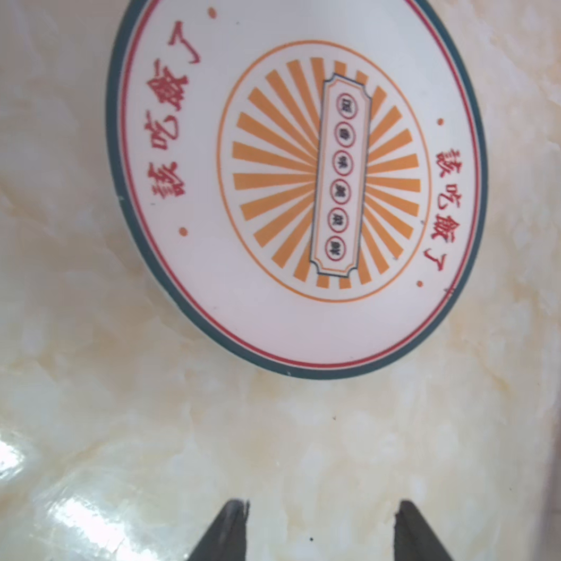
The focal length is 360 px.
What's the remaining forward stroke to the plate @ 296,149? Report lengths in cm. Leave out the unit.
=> 11.5
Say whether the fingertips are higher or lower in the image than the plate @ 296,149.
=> lower
